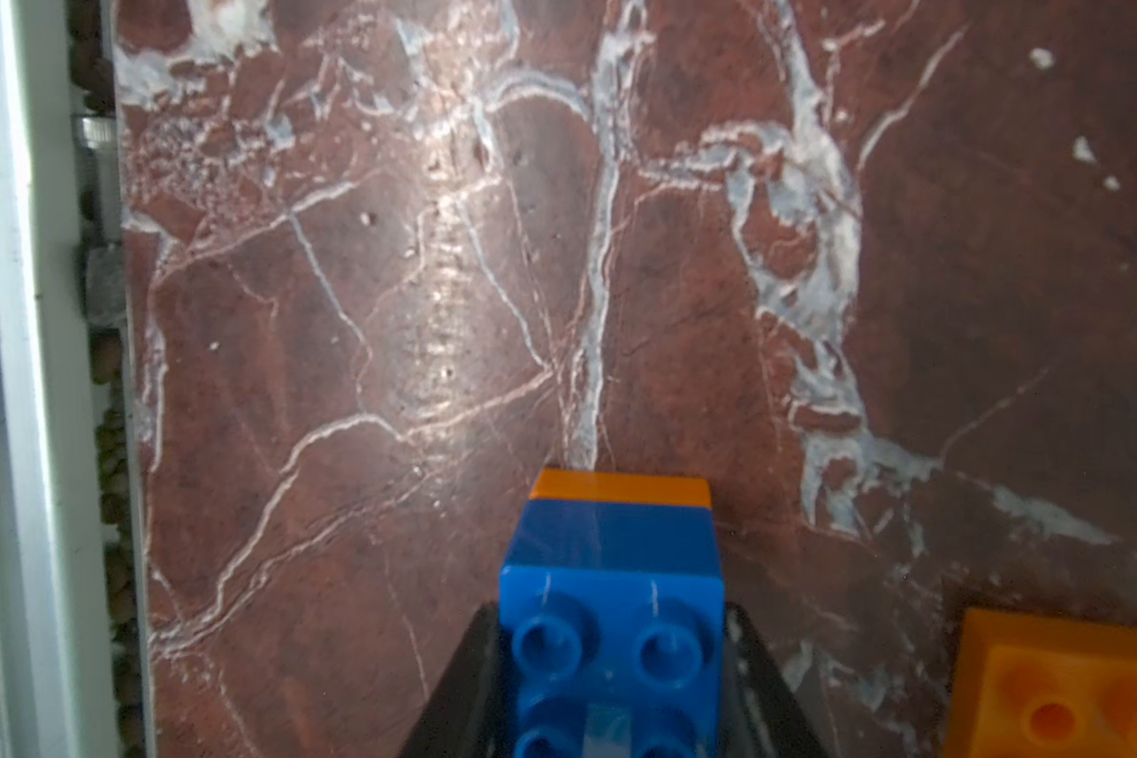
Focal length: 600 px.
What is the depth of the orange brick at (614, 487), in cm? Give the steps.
True size ≈ 3.1 cm
Edge pixels: (535, 483), (710, 494)
Size in pixels = √((710 − 535)² + (494 − 483)²) = 175 px
Distance = focal length × true size / size in pixels = 600 × 3.1 / 175 = 10.6 cm
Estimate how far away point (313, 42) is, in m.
0.106
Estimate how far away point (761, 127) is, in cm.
9.9
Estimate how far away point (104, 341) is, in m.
0.137
